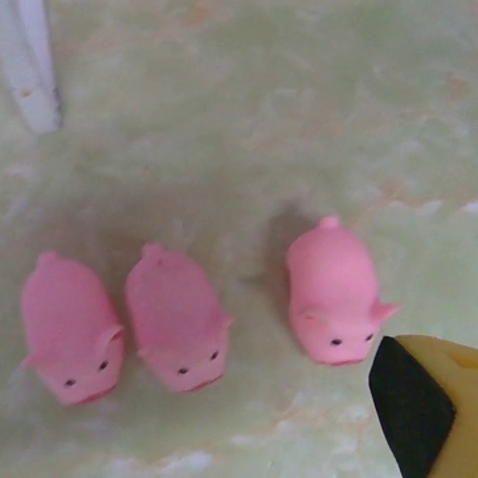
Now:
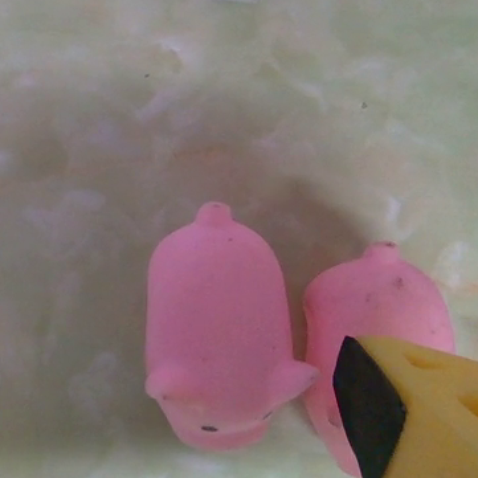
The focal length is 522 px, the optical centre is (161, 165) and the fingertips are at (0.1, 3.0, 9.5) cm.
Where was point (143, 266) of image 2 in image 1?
[19, 303]
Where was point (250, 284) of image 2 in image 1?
[75, 289]
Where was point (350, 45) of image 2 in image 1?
[127, 135]
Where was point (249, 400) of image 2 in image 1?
[87, 356]
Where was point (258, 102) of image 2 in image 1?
[78, 188]
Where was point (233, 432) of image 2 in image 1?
[87, 381]
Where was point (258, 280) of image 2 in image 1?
[79, 286]
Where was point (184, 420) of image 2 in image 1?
[52, 380]
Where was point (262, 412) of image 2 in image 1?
[98, 361]
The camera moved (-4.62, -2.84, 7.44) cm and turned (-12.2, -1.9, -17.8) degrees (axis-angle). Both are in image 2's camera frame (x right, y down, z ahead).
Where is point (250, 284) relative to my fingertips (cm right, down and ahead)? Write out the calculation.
Match in image 1: (75, 289)
Lens distortion: small
Without the rotation = (75, 289) rotated by (12.2, 1.9, 17.8) degrees = (78, 149)
Parallax in x = 78 - 250 = -172 px
Pixels from centre = 78 - 161 = -83 px
Depth = (focal length × move right - pixels from centre × move ahead) / parallax = (522 × (-4.62) - (-83) × 7.44) / (-172) = (-2411.64 - (-617.52)) / (-172) = -1794.12 / (-172) = 10.4 cm
Right of the camera = (x - centre x) × depth / focal length = (250 - 161) × 10.4 / 522 = 1.8 cm
Down from the camera = (y - centre y) × depth / focal length = (284 - 165) × 10.4 / 522 = 2.4 cm
From the fingertips = (right, down, depth) - fingertips = (1.8, 2.4, 10.4) - (0.1, 3.0, 9.5) = (1.7, -0.6, 0.9) cm
Is that point where the fingertips would close? maybe
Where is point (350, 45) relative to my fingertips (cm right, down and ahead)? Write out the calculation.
Match in image 1: (127, 135)
Lens distortion: small
Without the rotation = (127, 135) rotated by (12.2, 1.9, 17.8) degrees = (172, 16)
Parallax in x = 172 - 350 = -178 px
Pixels from centre = 172 - 161 = 11 px
Depth = (focal length × move right - pixels from centre × move ahead) / parallax = (522 × (-4.62) - 11 × 7.44) / (-178) = (-2411.64 - 81.84) / (-178) = -2493.48 / (-178) = 14.0 cm
Right of the camera = (x - centre x) × depth / focal length = (350 - 161) × 14.0 / 522 = 5.1 cm
Down from the camera = (y - centre y) × depth / focal length = (45 - 165) × 14.0 / 522 = -3.2 cm
From the fingertips = (right, down, depth) - fingertips = (5.1, -3.2, 14.0) - (0.1, 3.0, 9.5) = (5.0, -6.2, 4.5) cm
Is that point where the fingertips would close? no
